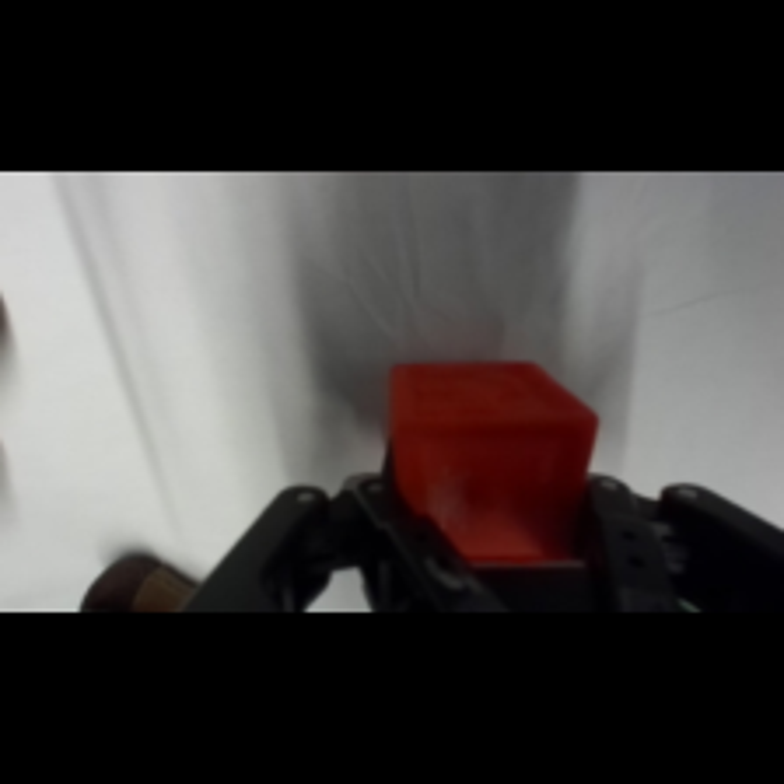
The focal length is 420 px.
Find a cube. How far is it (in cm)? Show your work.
Position in the image: (484, 460)
Endpoints: (393, 465), (586, 465)
Apparent size = 586 - 393 = 193 px
Real size: about 5.6 cm
Depth = focal length * real size / apparent size = 420 * 5.6 / 193 = 12.2 cm
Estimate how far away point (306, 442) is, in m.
0.179
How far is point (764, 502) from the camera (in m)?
0.183
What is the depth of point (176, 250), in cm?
15.3
